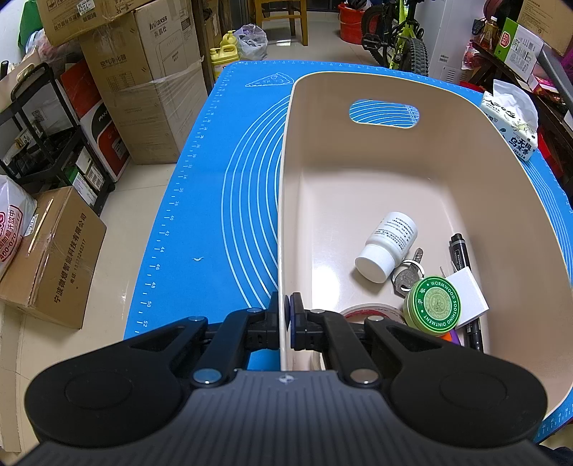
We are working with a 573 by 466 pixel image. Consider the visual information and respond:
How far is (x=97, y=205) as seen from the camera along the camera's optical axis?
83.0 centimetres

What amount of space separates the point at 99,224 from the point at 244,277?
2.673 ft

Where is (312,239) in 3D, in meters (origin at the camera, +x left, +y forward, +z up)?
(-0.024, 0.259, -0.005)

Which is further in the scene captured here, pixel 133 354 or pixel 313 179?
pixel 313 179

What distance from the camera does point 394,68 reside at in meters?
0.713

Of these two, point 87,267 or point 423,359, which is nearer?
point 423,359

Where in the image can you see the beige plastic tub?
(286, 200)

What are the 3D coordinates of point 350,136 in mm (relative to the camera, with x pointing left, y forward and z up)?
(-70, 277, 108)

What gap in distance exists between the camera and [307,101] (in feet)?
0.759

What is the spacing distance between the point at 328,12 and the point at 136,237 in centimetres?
301.9

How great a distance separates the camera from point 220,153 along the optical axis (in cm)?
33.0

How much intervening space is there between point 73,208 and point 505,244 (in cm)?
97.2

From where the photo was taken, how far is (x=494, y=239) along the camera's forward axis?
20.3cm

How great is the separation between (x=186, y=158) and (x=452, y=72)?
5.049 feet

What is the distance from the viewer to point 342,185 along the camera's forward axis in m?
0.295

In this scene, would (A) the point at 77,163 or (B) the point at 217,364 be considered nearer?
(B) the point at 217,364

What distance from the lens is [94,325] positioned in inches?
24.88

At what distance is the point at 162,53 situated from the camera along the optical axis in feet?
2.114
